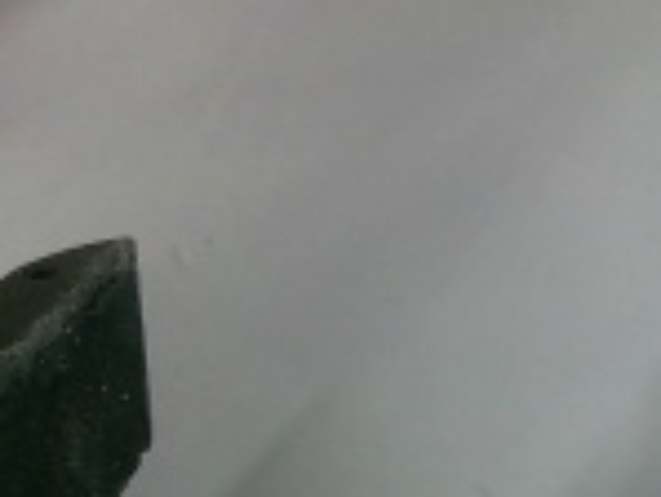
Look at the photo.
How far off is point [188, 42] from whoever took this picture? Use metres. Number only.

0.170

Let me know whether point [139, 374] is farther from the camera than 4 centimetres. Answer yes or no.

yes

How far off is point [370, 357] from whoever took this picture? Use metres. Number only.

0.138

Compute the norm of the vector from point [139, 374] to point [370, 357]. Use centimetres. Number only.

4.7

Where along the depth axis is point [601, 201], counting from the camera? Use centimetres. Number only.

15.2

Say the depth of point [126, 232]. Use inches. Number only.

5.8

